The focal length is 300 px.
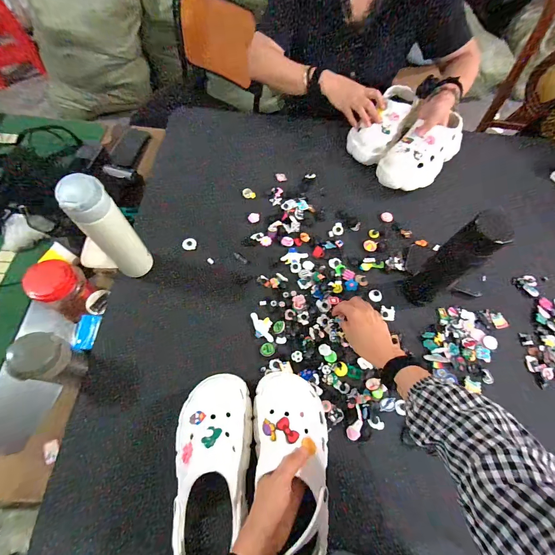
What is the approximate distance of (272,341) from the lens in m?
0.562

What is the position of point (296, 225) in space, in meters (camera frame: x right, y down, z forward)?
(0.044, -0.119, 0.673)

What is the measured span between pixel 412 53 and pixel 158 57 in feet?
4.801

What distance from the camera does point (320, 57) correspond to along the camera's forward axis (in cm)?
81.8

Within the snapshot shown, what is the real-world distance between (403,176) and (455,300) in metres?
0.300

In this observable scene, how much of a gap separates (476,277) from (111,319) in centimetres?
75.1

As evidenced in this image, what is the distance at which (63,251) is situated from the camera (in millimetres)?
685

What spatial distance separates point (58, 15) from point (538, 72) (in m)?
2.111

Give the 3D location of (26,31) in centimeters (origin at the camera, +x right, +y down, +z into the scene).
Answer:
(-161.1, -158.0, 190.4)

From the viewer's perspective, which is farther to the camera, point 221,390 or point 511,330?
point 511,330

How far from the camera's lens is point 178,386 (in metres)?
0.574

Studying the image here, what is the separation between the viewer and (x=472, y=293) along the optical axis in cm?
62.2

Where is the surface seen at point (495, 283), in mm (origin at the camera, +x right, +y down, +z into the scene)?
(461, 12, 628)

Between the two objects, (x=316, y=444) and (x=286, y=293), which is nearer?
(x=316, y=444)

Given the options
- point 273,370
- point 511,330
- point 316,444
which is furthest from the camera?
point 511,330

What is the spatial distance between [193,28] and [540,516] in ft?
5.525

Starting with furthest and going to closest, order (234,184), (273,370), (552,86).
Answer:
(552,86) → (234,184) → (273,370)

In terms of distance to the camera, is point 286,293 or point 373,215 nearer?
point 286,293

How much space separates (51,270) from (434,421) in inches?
27.27

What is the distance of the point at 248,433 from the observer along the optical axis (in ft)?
1.504

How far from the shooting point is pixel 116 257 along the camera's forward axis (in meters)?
0.532

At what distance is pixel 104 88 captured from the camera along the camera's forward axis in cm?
165.9

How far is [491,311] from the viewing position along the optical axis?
612 mm
